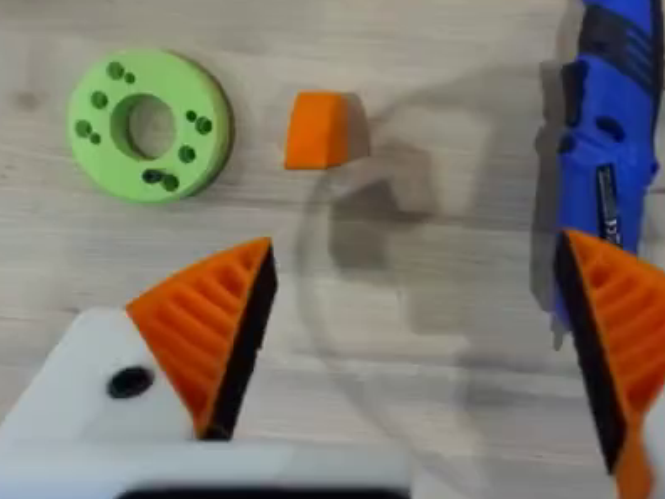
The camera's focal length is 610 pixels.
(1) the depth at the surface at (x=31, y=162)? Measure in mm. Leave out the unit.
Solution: 393
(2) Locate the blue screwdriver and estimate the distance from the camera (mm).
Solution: (x=615, y=128), 309 millimeters
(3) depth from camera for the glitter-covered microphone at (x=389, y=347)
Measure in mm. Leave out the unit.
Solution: not in this picture
